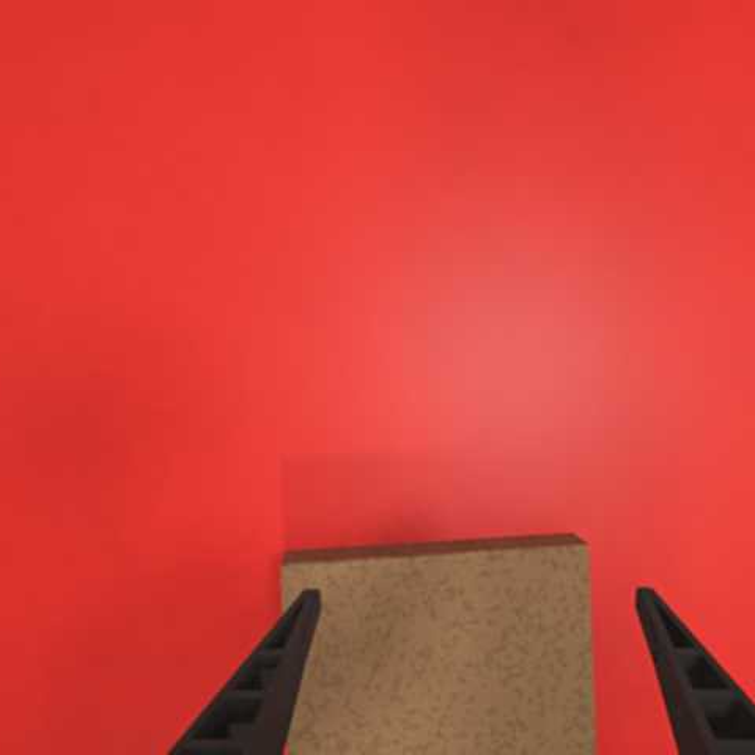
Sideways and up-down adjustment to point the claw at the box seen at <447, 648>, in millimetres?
Left 10 mm, then down 105 mm.
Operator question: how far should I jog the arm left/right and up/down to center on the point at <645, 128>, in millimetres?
Right 78 mm, then up 90 mm.
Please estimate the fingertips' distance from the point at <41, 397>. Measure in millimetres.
Approximately 227 mm.
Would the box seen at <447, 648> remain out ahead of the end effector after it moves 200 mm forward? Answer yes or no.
No.
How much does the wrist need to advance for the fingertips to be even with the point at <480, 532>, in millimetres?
Approximately 141 mm.
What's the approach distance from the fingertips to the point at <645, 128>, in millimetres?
Approximately 220 mm.
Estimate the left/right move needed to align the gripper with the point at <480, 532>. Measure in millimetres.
Right 4 mm.
